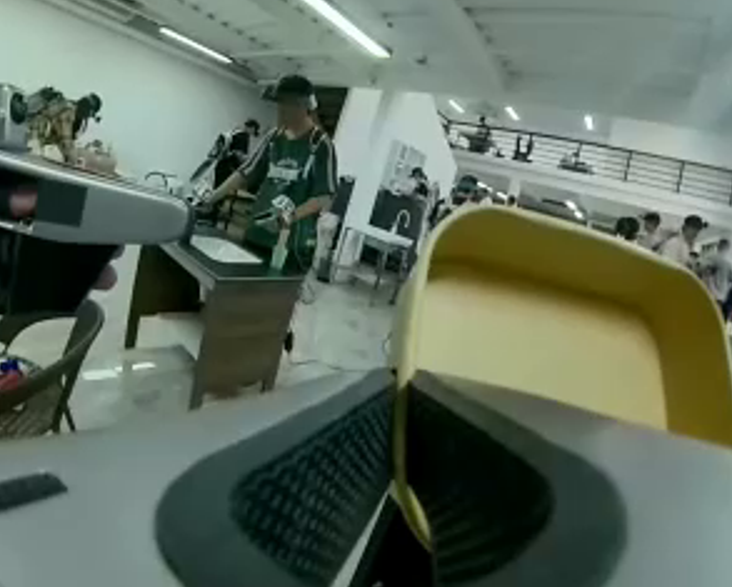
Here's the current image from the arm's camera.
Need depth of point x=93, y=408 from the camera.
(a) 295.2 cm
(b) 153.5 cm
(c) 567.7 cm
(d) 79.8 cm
b

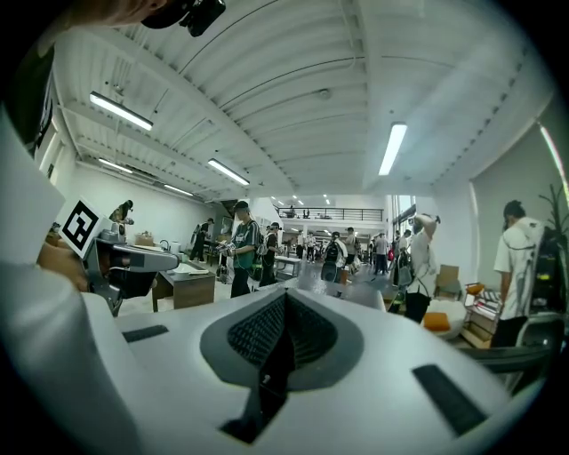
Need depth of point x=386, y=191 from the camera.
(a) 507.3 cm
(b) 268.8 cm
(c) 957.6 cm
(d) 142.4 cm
b

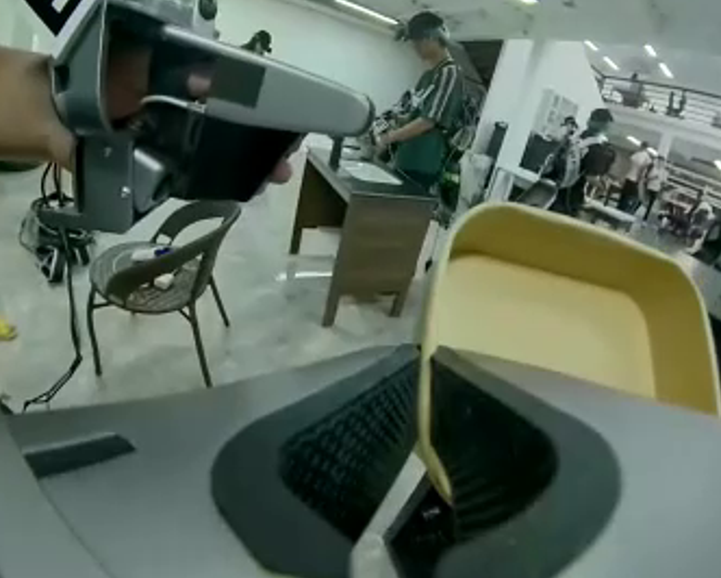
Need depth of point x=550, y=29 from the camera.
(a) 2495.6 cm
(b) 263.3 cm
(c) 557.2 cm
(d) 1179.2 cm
b

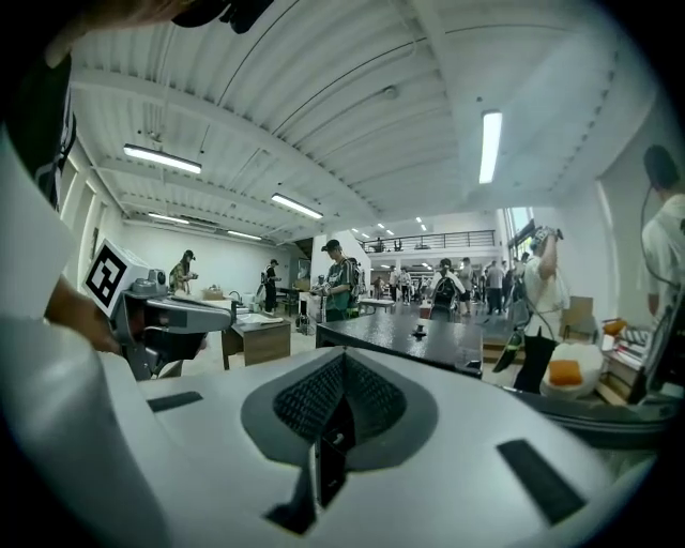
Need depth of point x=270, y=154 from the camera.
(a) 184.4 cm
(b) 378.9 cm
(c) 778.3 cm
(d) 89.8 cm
a

